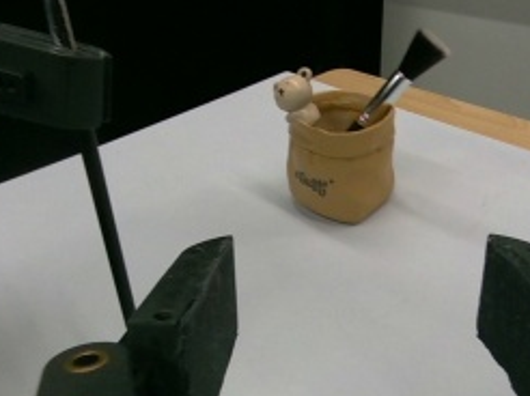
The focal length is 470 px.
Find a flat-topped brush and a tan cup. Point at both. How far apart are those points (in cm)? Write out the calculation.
Flat-topped brush: pixel (427, 52), depth: about 30.2 cm
Tan cup: pixel (339, 162), depth: about 32.2 cm
Gap across the image: about 8.8 cm
Depth gap = 32.2 - 30.2 = 2.0 cm
Distance = sqrt(gap across the image^2 + depth gap^2) = sqrt(8.8^2 + 2.0^2) = 9.0 cm
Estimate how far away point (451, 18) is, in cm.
144.1
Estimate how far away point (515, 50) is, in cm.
137.6
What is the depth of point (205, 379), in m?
0.081
